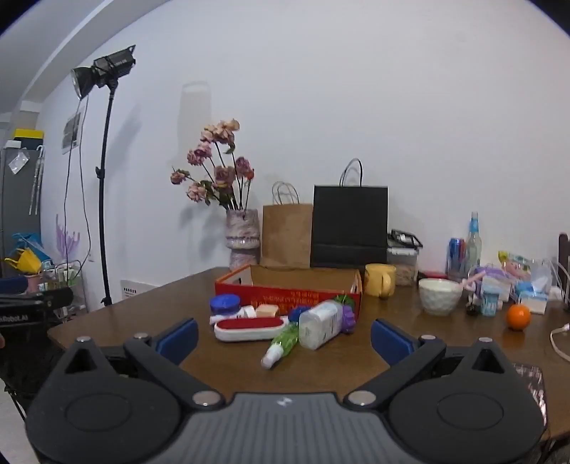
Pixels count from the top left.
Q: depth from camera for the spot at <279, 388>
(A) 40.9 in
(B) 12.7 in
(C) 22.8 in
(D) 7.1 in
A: B
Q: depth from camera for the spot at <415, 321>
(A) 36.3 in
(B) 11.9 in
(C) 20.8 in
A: C
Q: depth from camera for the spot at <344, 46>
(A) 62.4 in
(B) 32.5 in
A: B
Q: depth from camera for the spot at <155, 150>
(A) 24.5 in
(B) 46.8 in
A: B
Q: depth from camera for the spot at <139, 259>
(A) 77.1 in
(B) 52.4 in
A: B
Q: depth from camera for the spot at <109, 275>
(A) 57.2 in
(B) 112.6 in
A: A
